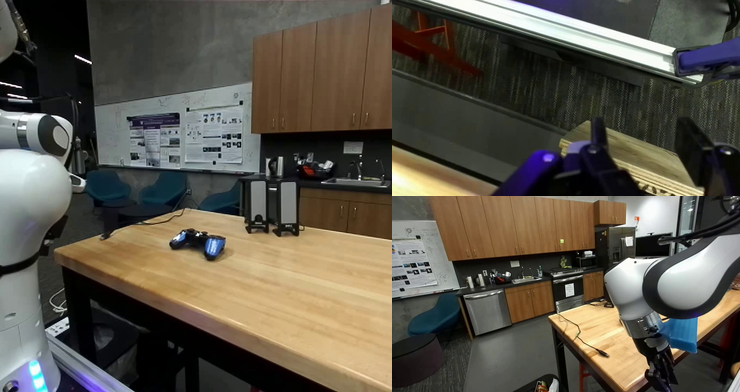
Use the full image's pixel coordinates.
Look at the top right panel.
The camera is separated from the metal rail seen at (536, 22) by 30 cm.
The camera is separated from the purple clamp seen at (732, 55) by 24 cm.
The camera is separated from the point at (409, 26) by 131 cm.
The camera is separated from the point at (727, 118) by 111 cm.
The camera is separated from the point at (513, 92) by 124 cm.
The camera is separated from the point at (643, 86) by 117 cm.
